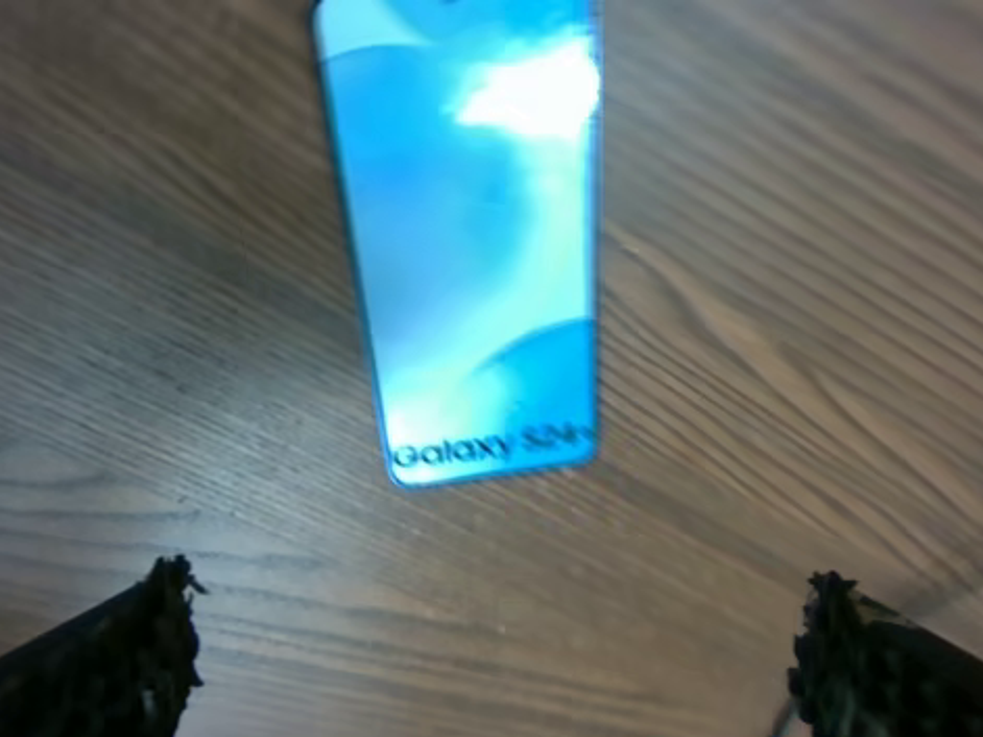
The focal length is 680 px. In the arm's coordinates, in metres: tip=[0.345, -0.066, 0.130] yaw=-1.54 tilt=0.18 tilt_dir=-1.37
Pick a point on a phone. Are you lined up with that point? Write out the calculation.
Phone: at (462, 230)
Going straight down, the gripper lands at: (431, 311)
Error right in the image ≈ 0.011 m
Error up in the image ≈ 0.026 m
Image right, in the arm's axes = (cos(yaw), sin(yaw)) = (cos(-1.54), sin(-1.54)) = (0.031, -1.000)
Image up, in the arm's axes = (-sin(yaw), cos(yaw)) = (1.000, 0.031)
Move = error right × image right + error up × image up = 0.011 × (0.031, -1.000) + 0.026 × (1.000, 0.031) = (0.026, -0.010) m
Target = tip + move = (0.345, -0.066) + (0.026, -0.010) = (0.371, -0.076) m
Length of the move = √(0.026² + (-0.010)²) = 0.028 m
Lined up (within 0.02 m)? 0.028 ≥ 0.02, so no
